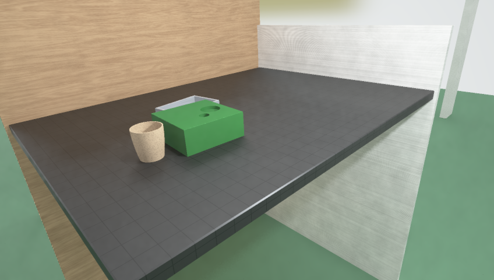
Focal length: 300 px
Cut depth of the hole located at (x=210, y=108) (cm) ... 0.8
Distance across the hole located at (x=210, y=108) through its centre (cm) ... 4.8
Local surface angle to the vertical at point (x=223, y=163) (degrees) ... 90
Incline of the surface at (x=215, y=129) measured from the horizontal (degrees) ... 90
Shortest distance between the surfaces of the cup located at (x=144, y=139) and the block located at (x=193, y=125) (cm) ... 2.0
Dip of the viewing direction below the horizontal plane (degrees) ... 24
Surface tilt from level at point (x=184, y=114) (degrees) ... 0
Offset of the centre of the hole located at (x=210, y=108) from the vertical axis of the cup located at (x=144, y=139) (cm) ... 16.9
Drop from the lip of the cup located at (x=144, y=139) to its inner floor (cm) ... 6.5
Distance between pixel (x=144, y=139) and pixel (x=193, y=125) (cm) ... 10.0
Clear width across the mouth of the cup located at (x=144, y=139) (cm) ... 6.1
